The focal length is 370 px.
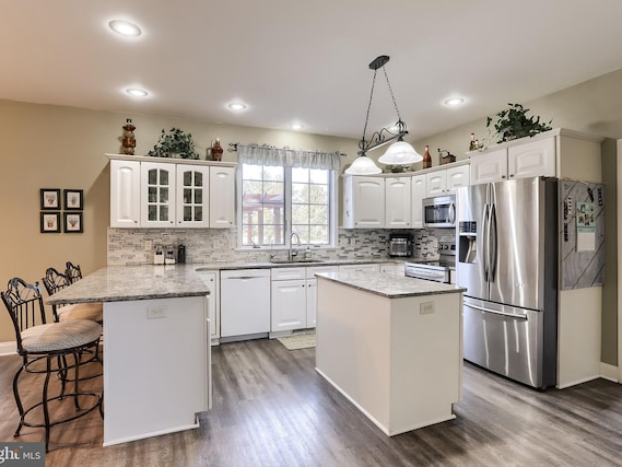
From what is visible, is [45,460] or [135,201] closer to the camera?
[45,460]

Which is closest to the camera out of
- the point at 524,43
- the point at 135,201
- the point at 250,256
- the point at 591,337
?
the point at 524,43

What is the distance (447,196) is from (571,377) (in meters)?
2.24

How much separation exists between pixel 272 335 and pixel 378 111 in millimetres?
2985

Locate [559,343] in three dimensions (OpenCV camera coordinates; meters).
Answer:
(2.10, 0.93, 3.07)

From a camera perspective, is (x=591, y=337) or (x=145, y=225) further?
(x=145, y=225)

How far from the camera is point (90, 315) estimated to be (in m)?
3.13

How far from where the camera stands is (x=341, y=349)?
9.71 ft

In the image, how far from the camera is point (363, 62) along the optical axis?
3083mm

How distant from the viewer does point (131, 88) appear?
366cm

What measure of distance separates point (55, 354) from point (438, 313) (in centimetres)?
244

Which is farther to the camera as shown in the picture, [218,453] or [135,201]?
[135,201]

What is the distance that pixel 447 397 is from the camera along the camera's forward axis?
8.34 ft

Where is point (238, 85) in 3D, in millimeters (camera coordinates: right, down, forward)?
(-694, -1426, 3587)

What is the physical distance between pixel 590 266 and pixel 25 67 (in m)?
5.21

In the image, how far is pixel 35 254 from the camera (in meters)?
4.15

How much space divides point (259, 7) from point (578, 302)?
3447 millimetres

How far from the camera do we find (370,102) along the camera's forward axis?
3994 mm

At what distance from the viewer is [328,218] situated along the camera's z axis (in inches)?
216

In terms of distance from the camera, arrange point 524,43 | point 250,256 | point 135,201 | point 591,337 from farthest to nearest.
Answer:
1. point 250,256
2. point 135,201
3. point 591,337
4. point 524,43

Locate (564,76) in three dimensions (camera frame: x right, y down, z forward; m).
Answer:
(2.30, -1.42, 3.29)

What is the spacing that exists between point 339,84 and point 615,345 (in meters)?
3.43

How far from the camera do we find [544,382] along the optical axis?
302cm
